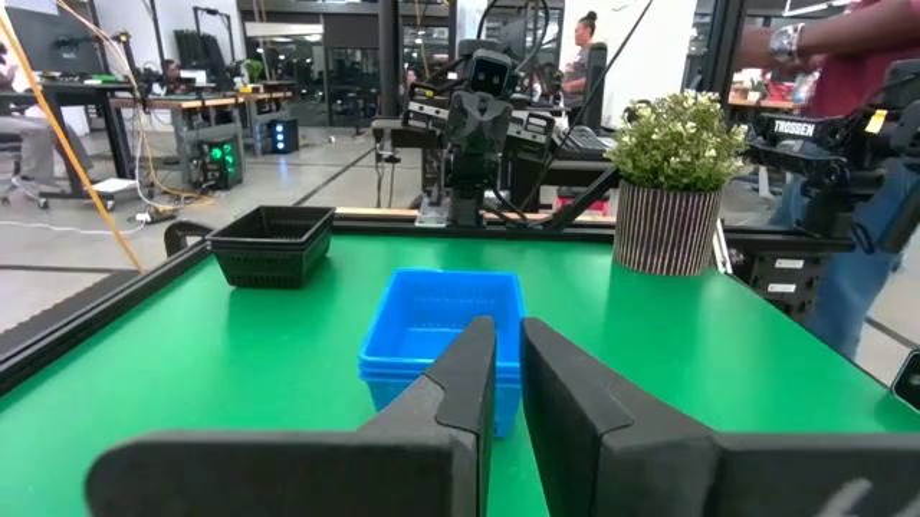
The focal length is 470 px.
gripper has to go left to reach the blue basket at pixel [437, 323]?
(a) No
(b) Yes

b

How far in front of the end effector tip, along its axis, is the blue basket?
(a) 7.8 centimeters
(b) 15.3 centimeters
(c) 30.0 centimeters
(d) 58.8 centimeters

c

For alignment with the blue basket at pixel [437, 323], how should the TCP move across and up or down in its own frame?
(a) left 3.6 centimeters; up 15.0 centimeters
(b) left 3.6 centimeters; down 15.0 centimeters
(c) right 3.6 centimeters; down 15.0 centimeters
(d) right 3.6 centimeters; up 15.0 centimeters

b

